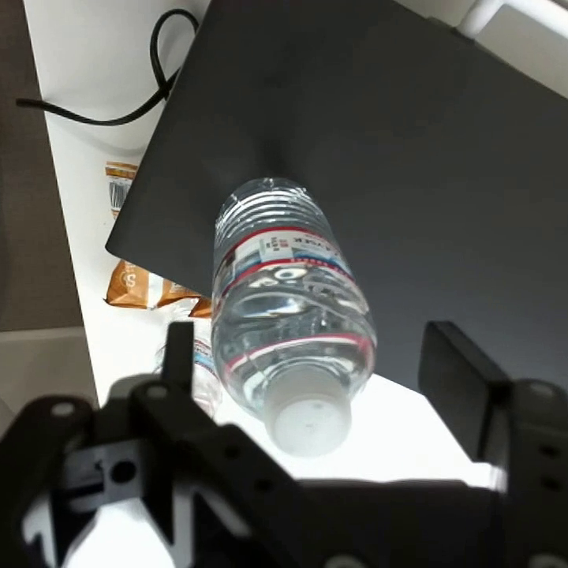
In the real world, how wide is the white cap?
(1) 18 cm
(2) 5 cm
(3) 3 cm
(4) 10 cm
(3)
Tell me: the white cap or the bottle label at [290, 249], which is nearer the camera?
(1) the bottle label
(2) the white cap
(2)
